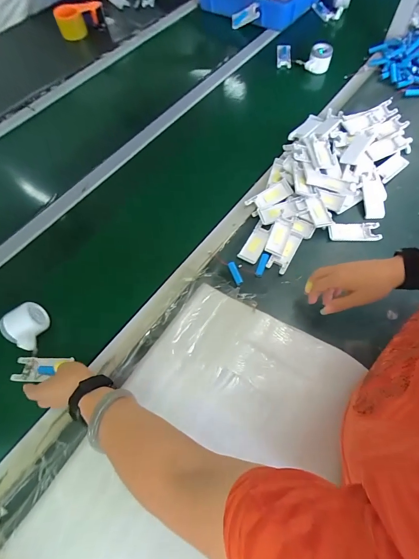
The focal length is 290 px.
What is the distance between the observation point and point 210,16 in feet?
3.294

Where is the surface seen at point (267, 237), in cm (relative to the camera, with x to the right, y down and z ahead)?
(12.0, -8.7, 59.3)

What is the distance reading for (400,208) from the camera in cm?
62.3

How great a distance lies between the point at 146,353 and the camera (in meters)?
0.508

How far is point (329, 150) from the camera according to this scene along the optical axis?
2.103 feet

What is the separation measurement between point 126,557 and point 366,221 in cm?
71.1

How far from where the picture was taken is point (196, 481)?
0.246 m

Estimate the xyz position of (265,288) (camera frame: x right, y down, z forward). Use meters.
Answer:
(0.111, 0.018, 0.563)

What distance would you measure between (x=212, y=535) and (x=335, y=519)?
117mm

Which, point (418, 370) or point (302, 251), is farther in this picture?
point (302, 251)

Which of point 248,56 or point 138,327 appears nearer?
point 138,327

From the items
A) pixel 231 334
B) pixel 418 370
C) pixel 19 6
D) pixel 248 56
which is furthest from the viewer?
pixel 19 6

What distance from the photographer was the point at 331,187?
61.9cm

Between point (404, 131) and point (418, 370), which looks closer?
point (418, 370)

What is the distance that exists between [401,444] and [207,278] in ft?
1.420

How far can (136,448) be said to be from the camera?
0.960 ft

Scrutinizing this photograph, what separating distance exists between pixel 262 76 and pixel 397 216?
1.983 ft

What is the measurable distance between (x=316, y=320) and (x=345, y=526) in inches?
17.41

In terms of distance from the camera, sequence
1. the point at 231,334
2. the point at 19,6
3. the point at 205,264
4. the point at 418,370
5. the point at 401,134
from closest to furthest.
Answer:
1. the point at 418,370
2. the point at 231,334
3. the point at 205,264
4. the point at 401,134
5. the point at 19,6

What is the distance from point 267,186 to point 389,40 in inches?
26.48

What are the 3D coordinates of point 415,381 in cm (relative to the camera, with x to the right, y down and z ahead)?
(16.9, 8.4, 23.1)

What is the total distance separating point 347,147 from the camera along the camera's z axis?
66.3 cm

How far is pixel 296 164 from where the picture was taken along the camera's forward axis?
645mm
